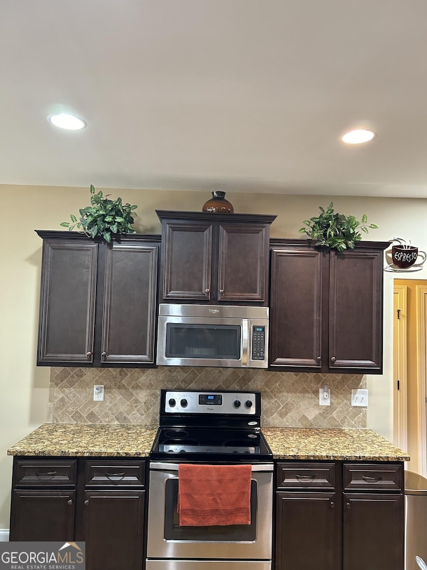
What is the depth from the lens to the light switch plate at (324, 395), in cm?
315.4
